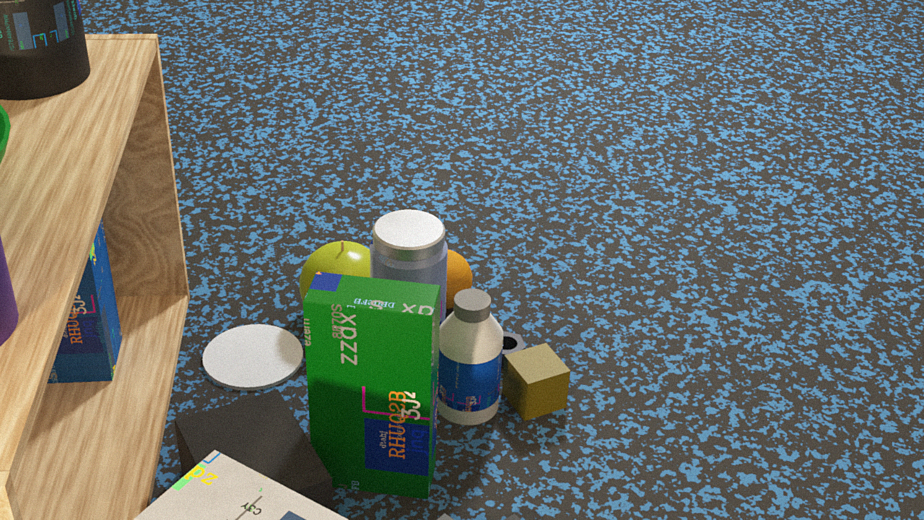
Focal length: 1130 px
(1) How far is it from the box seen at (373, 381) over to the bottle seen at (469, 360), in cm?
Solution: Approximately 11.8 cm.
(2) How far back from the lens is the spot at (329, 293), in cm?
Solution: Its depth is about 80.6 cm.
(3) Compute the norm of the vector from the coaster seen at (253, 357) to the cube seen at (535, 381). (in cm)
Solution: roughly 26.1 cm
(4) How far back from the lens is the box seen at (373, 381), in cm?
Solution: Depth: 83.0 cm.
